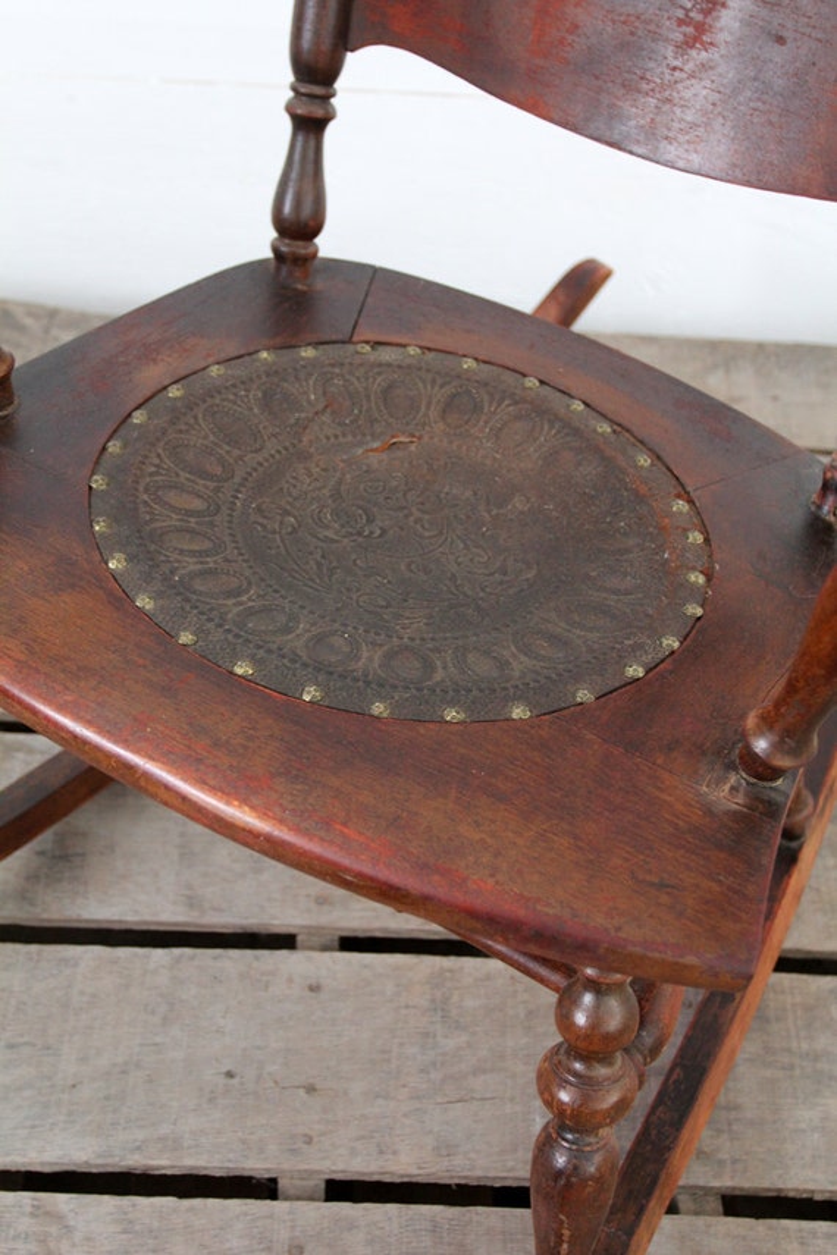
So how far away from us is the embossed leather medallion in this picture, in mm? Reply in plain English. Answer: About 1205 millimetres.
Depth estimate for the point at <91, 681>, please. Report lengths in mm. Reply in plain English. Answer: Looks like 1078 millimetres.
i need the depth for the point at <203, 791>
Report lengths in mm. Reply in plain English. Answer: It's about 1043 millimetres away.
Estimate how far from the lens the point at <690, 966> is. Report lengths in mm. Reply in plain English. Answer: About 1021 millimetres.
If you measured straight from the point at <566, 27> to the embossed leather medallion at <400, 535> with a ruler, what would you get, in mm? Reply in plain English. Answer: roughly 291 millimetres
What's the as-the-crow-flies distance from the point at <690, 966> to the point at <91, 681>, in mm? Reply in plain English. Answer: ~290 millimetres
